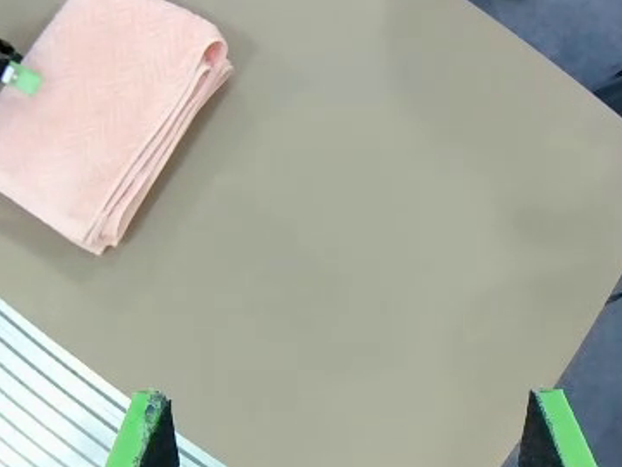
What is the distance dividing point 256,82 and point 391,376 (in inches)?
14.06

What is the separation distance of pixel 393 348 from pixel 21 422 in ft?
1.717

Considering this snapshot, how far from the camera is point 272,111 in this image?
68.1cm

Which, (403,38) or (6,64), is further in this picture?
(403,38)

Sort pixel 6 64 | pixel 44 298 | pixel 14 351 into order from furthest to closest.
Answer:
pixel 14 351, pixel 44 298, pixel 6 64

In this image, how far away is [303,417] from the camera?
0.659m

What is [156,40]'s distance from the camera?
0.615 m

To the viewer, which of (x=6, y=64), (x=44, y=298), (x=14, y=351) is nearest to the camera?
(x=6, y=64)

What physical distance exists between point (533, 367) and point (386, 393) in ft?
0.569

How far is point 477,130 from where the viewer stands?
691mm

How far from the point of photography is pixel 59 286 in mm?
657

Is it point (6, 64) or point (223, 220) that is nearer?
point (6, 64)

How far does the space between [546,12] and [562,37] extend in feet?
0.282

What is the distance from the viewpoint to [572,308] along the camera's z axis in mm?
680

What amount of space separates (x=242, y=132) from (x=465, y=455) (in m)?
0.440

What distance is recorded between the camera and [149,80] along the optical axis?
0.616 meters

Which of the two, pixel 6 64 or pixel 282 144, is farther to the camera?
pixel 282 144

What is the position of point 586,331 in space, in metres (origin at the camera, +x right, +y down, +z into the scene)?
(0.323, 0.114, 0.679)

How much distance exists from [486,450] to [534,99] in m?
0.413

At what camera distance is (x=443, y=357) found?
0.670 m

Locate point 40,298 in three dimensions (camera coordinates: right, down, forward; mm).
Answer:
(-304, 72, 655)

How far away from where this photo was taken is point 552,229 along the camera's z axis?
686 millimetres

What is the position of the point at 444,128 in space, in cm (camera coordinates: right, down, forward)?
(15.1, -11.8, 68.9)
